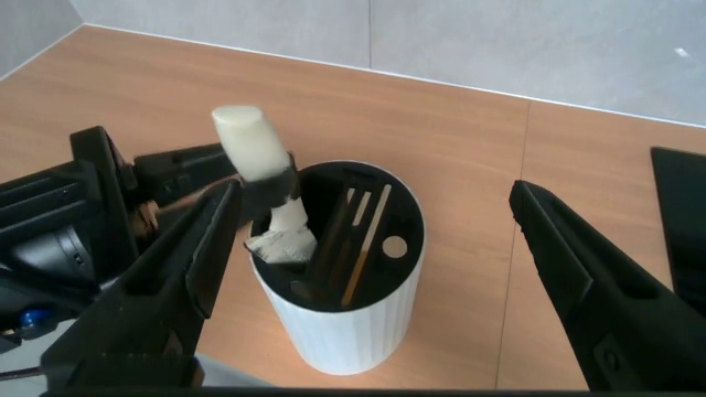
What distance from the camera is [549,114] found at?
0.654 meters

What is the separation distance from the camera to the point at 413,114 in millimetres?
685

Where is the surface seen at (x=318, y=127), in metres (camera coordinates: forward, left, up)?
(0.688, 0.061, 0.133)

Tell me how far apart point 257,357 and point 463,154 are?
44.4 centimetres

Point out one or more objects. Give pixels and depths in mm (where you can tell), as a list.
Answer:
- handle [252,138]
- holder [353,320]: 295 mm

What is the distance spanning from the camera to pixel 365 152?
63.2cm

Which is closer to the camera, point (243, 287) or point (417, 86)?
point (243, 287)

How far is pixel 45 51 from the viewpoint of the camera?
0.846 meters

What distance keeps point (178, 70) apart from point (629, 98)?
0.918m

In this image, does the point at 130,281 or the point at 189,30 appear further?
the point at 189,30

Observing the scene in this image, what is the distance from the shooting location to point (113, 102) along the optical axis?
2.653 ft

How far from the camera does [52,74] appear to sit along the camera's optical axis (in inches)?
34.09

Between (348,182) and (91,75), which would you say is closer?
(348,182)

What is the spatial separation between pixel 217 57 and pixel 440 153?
0.564m

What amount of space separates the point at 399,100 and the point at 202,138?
0.392m

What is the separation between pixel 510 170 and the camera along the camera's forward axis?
585mm

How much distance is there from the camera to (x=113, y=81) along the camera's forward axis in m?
0.849

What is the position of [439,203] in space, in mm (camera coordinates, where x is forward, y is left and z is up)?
(554, -138, -10)
